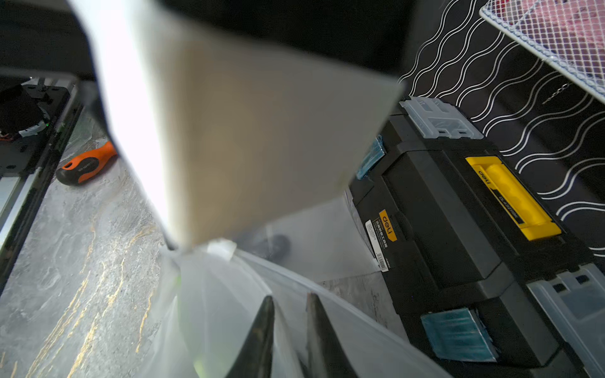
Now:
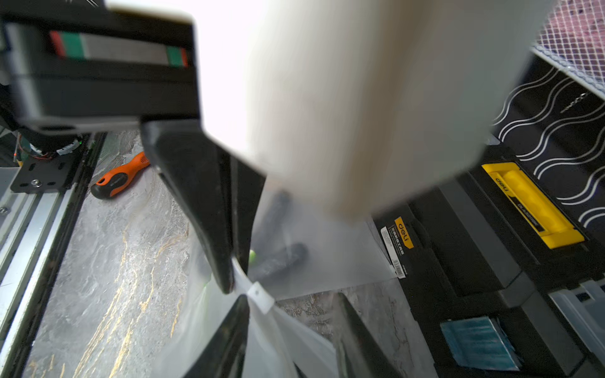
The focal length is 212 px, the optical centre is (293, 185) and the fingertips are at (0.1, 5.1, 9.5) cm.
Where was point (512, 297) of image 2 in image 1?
[491, 288]
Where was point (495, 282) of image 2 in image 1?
[475, 273]
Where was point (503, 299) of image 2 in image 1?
[482, 290]
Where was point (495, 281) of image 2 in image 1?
[475, 272]
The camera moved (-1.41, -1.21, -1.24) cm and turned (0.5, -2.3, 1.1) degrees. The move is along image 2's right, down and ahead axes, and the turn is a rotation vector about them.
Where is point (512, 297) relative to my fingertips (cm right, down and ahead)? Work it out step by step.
Same point in image 1: (491, 288)
Lens distortion: small
Without the rotation = (491, 288) rotated by (-0.5, 2.3, -1.1) degrees = (511, 290)
Shift in y = 290 - 297 = -7 px, too small to triangulate
Depth by eye: about 22.2 cm
Right of the camera: about 23.1 cm
Down from the camera: about 11.0 cm
Offset = (right, down, depth) - fingertips = (23.1, 11.0, 22.2) - (0.1, 5.1, 9.5) = (23.0, 5.9, 12.7) cm
Would the fingertips close on that exact spot? no
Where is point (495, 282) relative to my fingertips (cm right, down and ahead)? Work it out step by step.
Same point in image 1: (475, 273)
Lens distortion: small
Without the rotation = (475, 273) rotated by (-0.5, 2.3, -1.1) degrees = (493, 275)
Shift in y = 275 - 282 = -7 px, too small to triangulate
Depth by eye: about 23.4 cm
Right of the camera: about 22.4 cm
Down from the camera: about 10.1 cm
Offset = (right, down, depth) - fingertips = (22.4, 10.1, 23.4) - (0.1, 5.1, 9.5) = (22.3, 5.0, 13.9) cm
Would the fingertips close on that exact spot? no
